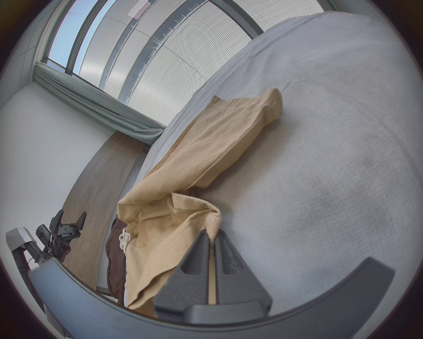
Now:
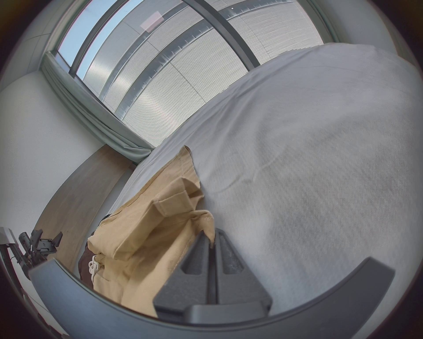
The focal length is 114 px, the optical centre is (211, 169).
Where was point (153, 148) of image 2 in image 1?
[165, 126]
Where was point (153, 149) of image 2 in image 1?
[164, 127]
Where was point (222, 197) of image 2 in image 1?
[282, 95]
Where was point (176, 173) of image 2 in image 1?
[214, 114]
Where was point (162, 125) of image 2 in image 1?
[170, 102]
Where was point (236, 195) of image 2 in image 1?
[292, 90]
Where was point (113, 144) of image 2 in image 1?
[123, 129]
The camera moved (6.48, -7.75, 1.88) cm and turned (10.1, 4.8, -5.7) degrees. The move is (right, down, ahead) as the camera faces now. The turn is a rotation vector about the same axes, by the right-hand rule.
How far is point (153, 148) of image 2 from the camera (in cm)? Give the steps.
Match in image 1: (165, 126)
Lens distortion: small
Corrected for the turn = (165, 126) rotated by (-10.1, -4.8, 5.7) degrees = (160, 142)
Shift in x = 160 - 153 = 7 px, too small to triangulate
Depth by eye ≈ 115.8 cm
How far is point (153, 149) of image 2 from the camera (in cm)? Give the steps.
Match in image 1: (164, 127)
Lens distortion: too large to triangulate
Depth by eye ≈ 116.0 cm
